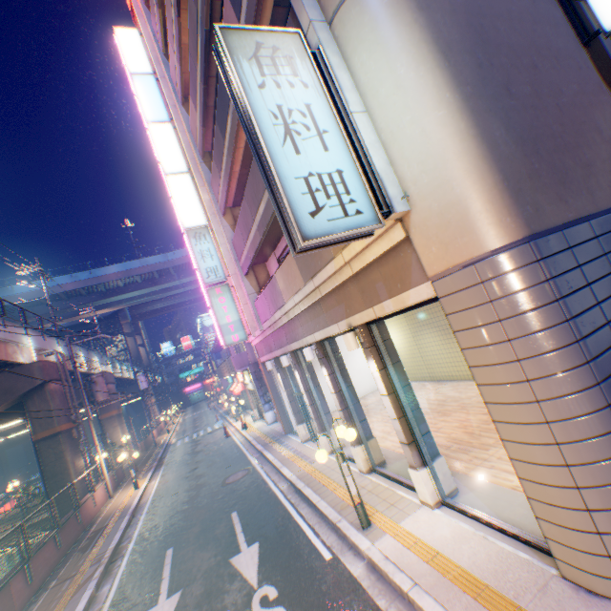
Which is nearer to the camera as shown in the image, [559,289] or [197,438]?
[559,289]

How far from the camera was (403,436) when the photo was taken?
6.84m

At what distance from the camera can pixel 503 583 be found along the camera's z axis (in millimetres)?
4453

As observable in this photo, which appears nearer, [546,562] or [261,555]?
[546,562]

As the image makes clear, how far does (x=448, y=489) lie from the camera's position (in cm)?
679

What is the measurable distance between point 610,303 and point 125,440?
36.0m

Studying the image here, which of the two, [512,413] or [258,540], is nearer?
[512,413]

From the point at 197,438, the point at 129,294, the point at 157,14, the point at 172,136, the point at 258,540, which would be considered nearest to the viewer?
the point at 258,540

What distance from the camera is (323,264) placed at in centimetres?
730

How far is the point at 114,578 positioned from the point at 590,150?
15741 millimetres

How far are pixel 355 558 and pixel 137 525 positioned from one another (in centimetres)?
1103

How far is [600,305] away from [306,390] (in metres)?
9.60

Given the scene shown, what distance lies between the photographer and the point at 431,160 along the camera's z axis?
4297mm

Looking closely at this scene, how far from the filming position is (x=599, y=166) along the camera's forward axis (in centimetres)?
511

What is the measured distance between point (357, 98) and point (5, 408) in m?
25.1

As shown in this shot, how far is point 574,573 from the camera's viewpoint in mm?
4031

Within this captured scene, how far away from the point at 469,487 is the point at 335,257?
5.94m

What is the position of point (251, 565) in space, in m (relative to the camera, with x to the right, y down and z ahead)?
(-1.30, 6.29, 7.39)

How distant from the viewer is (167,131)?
1812 cm

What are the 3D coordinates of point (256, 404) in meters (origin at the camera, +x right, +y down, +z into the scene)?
(-4.00, 8.04, 24.86)

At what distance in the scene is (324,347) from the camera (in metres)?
9.73

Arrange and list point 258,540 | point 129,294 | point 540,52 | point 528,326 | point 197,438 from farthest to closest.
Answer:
1. point 129,294
2. point 197,438
3. point 258,540
4. point 540,52
5. point 528,326

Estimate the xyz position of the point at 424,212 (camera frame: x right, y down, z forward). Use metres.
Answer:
(1.74, -1.37, 4.48)
